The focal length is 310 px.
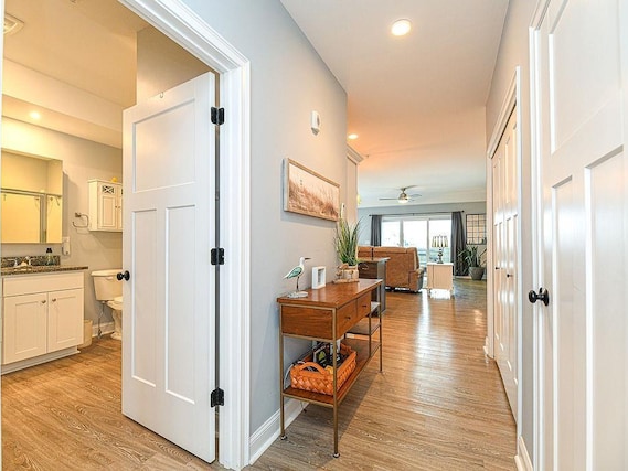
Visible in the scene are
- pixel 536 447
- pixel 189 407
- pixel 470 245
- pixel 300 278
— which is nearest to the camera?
pixel 536 447

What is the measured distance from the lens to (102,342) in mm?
3457

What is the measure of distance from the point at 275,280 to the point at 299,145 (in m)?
0.94

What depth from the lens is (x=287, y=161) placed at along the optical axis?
6.27ft

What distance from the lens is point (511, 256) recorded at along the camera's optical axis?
208 centimetres

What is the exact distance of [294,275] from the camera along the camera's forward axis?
5.87 ft

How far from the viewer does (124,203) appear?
194 cm

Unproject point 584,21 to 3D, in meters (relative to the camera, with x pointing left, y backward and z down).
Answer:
(-0.74, -0.86, -0.59)

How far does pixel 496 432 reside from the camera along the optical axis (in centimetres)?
184

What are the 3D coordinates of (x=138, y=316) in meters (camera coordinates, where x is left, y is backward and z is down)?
(1.07, -1.84, 0.49)

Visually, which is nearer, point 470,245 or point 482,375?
point 482,375

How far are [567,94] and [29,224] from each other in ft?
14.3

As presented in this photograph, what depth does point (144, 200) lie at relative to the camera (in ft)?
6.01

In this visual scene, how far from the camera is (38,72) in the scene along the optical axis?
266 centimetres

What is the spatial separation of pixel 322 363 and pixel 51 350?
2.68 meters

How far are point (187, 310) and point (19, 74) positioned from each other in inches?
107

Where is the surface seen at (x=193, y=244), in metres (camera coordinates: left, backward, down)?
(0.64, -1.61, 0.05)

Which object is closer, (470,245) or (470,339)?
(470,339)

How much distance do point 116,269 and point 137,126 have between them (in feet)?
8.55

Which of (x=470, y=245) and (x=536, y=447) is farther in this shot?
(x=470, y=245)

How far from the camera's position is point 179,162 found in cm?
169

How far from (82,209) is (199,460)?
328 cm

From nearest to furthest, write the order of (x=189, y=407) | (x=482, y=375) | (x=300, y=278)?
1. (x=189, y=407)
2. (x=300, y=278)
3. (x=482, y=375)
